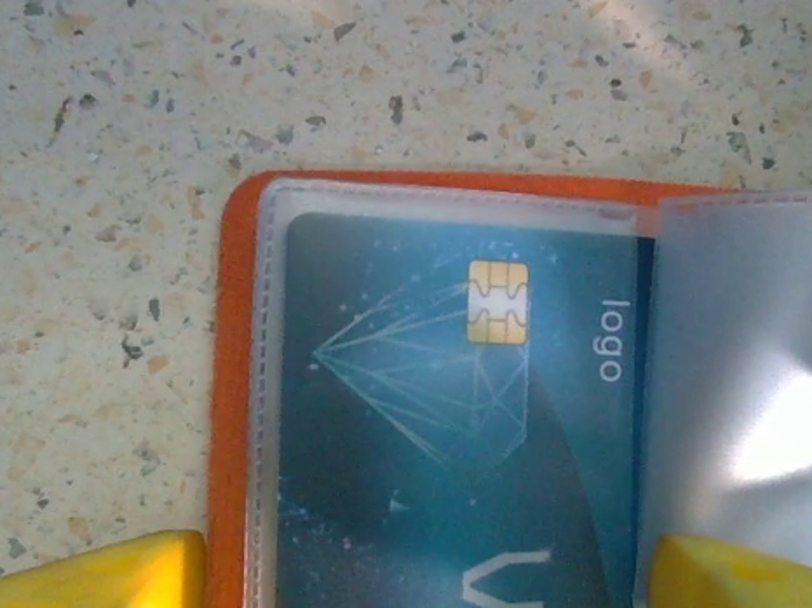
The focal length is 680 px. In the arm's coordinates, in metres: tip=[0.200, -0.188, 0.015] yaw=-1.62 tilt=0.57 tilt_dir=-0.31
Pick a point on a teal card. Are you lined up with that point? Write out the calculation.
Teal card: pixel (420, 427)
Spot straight below the gripper: (427, 570)
Error right in the image ≈ -0.001 m
Error up in the image ≈ 0.020 m
Image right, in the arm's axes = (cos(yaw), sin(yaw)) = (cos(-1.62), sin(-1.62)) = (-0.049, -0.999)
Image up, in the arm's axes = (-sin(yaw), cos(yaw)) = (0.999, -0.049)
Move = error right · image right + error up · image up = -0.001 · (-0.049, -0.999) + 0.020 · (0.999, -0.049) = (0.020, 0.000) m
Goal = tip + move = (0.200, -0.188) + (0.020, 0.000) = (0.220, -0.188) m
Distance to move = √(0.020² + 0.000²) = 0.02000 m
Lined up (within 0.02 m)? 0.02000 ≥ 0.02, so no
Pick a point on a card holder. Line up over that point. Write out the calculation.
Card holder: pixel (230, 478)
Spot straight below the gripper: (427, 570)
Error right in the image ≈ -0.027 m
Error up in the image ≈ 0.013 m
Image right, in the arm's axes = (cos(yaw), sin(yaw)) = (cos(-1.62), sin(-1.62)) = (-0.049, -0.999)
Image up, in the arm's axes = (-sin(yaw), cos(yaw)) = (0.999, -0.049)
Move = error right · image right + error up · image up = -0.027 · (-0.049, -0.999) + 0.013 · (0.999, -0.049) = (0.014, 0.026) m
Goal = tip + move = (0.200, -0.188) + (0.014, 0.026) = (0.214, -0.162) m
Distance to move = √(0.014² + 0.026²) = 0.030 m
Already lined up (within 0.02 m)? 0.030 ≥ 0.02, so no
